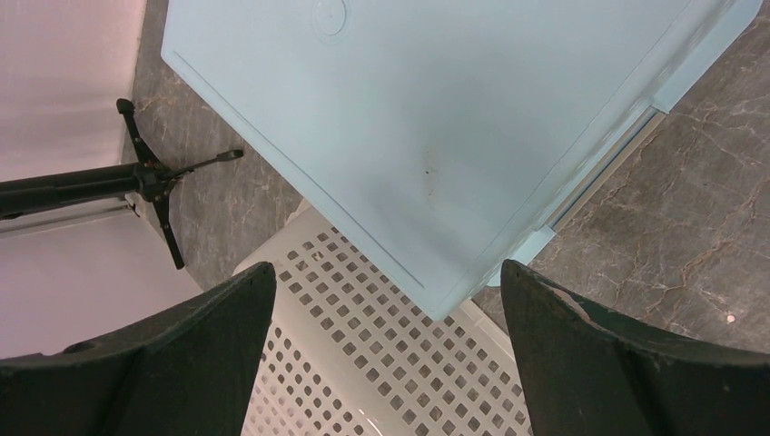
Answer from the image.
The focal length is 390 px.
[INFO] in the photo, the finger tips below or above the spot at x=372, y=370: above
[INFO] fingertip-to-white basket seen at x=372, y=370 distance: 11.4 cm
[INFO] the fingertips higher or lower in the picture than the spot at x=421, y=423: higher
